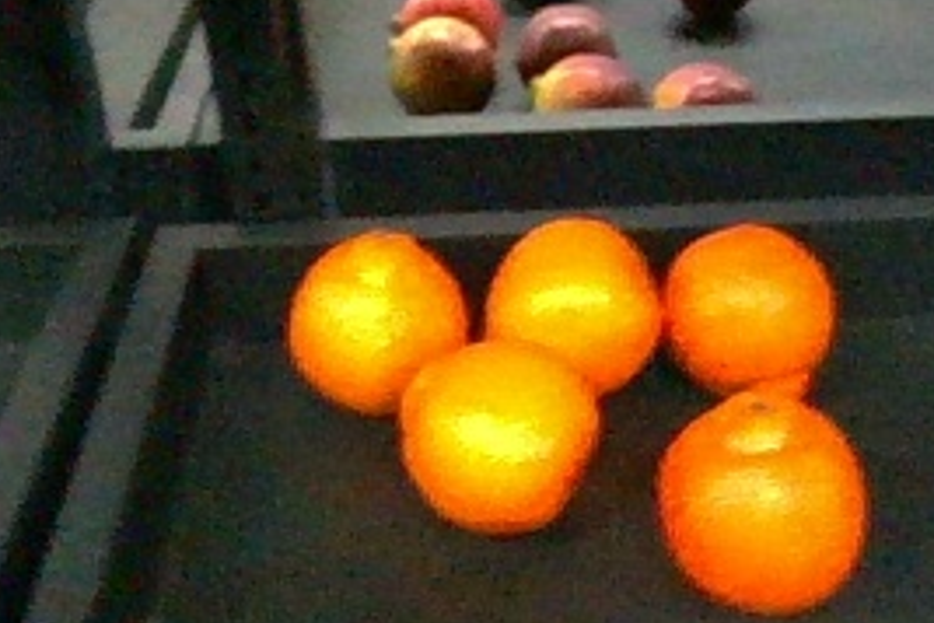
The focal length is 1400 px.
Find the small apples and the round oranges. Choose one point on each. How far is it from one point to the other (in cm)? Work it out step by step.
Small apples: pixel (564, 47), depth: about 106.8 cm
Round oranges: pixel (501, 432), depth: about 64.0 cm
Offset across the image: about 28.1 cm
Depth offset = 106.8 - 64.0 = 42.8 cm
Total distance = sqrt(offset across the image^2 + depth offset^2) = sqrt(28.1^2 + 42.8^2) = 51.2 cm
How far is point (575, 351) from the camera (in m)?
0.728
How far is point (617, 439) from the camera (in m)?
0.739
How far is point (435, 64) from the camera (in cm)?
100.6
